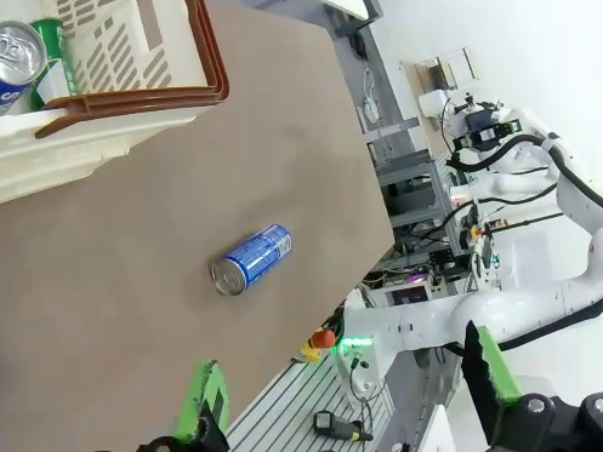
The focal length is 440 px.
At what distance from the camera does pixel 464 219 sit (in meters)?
2.668

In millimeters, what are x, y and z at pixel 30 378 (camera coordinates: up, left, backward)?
(-132, 241, -322)

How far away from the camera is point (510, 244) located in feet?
9.852

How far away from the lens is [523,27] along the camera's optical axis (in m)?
3.392

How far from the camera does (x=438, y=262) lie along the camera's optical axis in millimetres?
2832

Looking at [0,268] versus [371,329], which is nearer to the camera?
[0,268]

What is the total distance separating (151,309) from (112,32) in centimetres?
29.0

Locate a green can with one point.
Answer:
[52, 59]

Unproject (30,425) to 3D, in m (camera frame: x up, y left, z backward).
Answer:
(-0.172, 0.240, -0.308)

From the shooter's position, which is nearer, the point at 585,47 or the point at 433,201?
the point at 433,201

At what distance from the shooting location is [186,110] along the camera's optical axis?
12.06 inches

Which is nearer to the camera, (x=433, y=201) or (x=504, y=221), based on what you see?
(x=433, y=201)

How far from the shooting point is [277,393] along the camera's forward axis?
32.17 inches

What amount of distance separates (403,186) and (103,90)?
9.421 feet

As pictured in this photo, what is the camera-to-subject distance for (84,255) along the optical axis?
1.321 feet

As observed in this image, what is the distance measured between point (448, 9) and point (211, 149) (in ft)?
12.983

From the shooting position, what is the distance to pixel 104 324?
1.332 ft

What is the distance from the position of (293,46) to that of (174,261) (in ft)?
1.894
